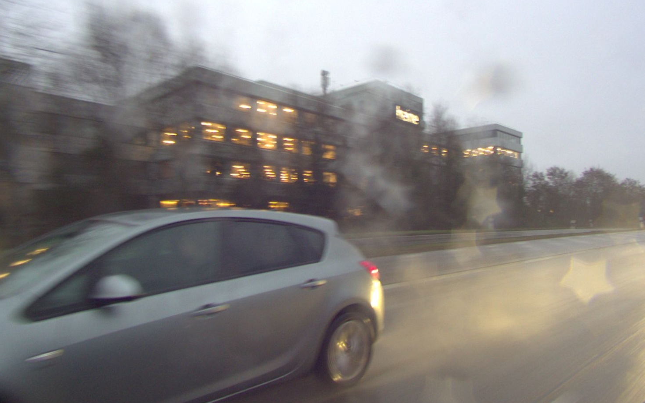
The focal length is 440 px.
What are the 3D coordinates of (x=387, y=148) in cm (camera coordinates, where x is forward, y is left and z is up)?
(3675, -536, 426)

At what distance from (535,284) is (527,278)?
783mm

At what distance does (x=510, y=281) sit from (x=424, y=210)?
116ft

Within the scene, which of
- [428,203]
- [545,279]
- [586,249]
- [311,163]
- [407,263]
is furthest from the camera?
[428,203]

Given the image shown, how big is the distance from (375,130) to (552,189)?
50605mm

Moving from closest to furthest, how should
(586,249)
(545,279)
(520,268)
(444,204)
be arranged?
(545,279), (520,268), (586,249), (444,204)

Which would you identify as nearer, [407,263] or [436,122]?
[407,263]

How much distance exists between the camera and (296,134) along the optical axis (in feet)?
111

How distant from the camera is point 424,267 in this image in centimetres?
1116

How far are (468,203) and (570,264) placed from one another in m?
41.1

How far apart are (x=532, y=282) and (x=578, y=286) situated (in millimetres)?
750

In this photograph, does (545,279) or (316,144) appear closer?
(545,279)

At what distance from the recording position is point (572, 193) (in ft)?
250

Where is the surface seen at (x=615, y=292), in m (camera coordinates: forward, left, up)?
(8.14, -5.15, -1.55)

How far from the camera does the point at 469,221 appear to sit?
157 ft

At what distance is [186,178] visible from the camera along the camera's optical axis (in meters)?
23.3

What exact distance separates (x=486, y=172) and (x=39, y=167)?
51831 mm

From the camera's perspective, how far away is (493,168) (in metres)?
57.0

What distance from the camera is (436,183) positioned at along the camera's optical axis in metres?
43.0

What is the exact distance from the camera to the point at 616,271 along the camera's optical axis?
35.1 feet

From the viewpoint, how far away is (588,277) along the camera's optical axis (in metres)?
9.63

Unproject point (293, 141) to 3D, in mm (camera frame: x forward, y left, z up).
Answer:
(33792, 2314, 4507)

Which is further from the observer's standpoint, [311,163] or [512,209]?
[512,209]
